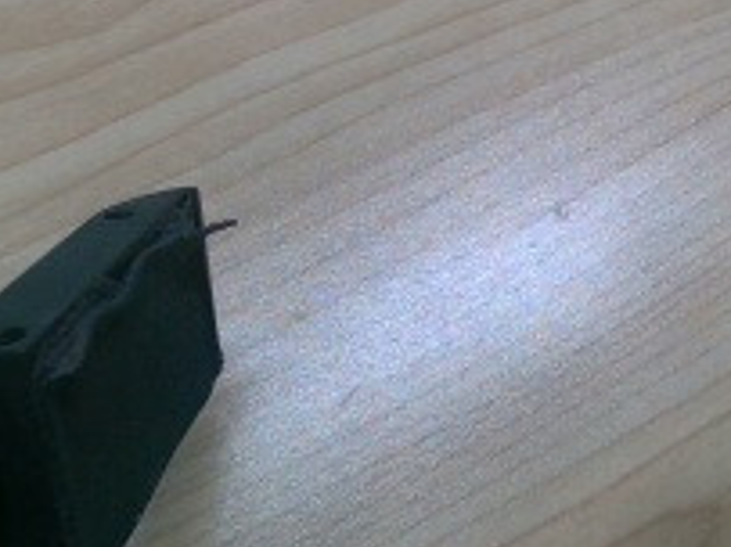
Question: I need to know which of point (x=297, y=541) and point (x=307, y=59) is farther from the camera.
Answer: point (x=307, y=59)

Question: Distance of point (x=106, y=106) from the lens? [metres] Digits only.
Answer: 0.14

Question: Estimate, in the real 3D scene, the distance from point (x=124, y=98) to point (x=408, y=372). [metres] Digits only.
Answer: 0.07

